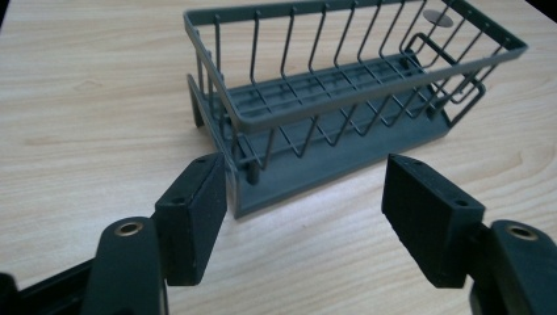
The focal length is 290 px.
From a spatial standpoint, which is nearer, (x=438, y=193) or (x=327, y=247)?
(x=438, y=193)

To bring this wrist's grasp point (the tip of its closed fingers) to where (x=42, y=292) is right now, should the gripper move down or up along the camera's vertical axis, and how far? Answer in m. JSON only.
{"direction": "down", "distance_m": 0.020}

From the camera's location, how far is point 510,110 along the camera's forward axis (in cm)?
33.6

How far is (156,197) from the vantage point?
20.9cm

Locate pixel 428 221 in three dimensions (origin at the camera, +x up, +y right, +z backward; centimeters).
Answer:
(-1.7, 4.1, -7.7)

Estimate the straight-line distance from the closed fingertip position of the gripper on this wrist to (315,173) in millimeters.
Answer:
110

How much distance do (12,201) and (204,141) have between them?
0.134 m

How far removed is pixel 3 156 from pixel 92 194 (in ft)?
0.243

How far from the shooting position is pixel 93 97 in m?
0.250

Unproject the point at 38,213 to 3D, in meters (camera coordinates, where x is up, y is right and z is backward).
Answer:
(-0.037, -0.161, -0.189)

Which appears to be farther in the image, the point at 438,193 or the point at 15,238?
the point at 15,238

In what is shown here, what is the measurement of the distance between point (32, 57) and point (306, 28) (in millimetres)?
294

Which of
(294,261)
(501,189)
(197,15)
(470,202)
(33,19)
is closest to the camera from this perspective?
(470,202)

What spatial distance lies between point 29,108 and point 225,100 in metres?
0.197

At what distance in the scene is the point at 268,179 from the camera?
209mm

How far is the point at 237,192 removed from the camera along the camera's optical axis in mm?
185

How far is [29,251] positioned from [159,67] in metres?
0.187

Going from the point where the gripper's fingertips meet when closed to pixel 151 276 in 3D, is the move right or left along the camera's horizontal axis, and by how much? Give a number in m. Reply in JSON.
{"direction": "left", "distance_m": 0.033}

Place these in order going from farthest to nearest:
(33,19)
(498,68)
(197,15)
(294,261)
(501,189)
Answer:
(498,68) > (33,19) > (501,189) > (294,261) > (197,15)

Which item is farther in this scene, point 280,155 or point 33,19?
point 33,19

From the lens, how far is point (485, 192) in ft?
0.859

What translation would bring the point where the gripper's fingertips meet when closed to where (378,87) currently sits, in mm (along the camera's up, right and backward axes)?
(52, 54, -67)

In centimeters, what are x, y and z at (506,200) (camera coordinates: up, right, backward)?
(-3.9, 21.0, -26.1)

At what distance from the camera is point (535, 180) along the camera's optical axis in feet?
0.920

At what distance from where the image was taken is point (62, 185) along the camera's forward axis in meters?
0.202

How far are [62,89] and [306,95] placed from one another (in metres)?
0.215

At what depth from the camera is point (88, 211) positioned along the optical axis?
19.5 cm
